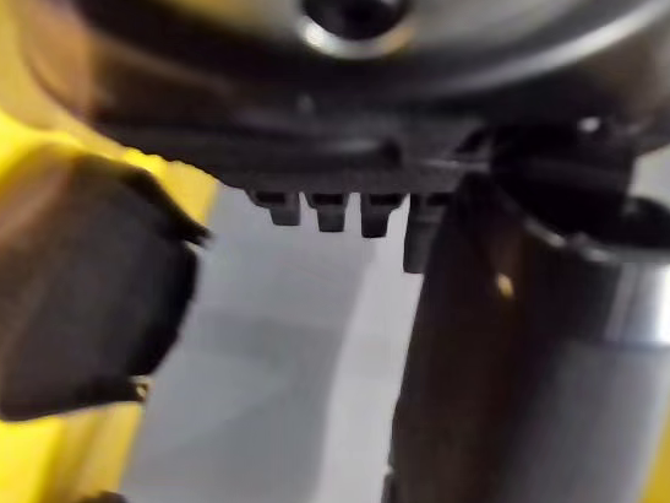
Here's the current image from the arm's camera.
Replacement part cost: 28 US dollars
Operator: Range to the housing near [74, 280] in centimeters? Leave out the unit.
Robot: 8.1
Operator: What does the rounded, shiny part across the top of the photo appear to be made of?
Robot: Metal, or glossy metal-like material
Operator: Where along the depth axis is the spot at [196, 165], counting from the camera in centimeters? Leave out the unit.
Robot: 6.6
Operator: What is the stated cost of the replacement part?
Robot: The stated cost of the replacement part is 28 US dollars.
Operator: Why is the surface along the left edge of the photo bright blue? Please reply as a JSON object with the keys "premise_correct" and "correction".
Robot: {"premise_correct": false, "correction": "The bright surface along the left edge is yellow, not blue."}
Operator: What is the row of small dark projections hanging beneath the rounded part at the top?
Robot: It is a row of small, black, tooth-like tabs, whose exact purpose is unclear.
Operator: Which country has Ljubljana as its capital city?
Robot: Slovenia
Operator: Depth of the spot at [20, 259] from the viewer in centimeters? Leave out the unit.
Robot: 7.3
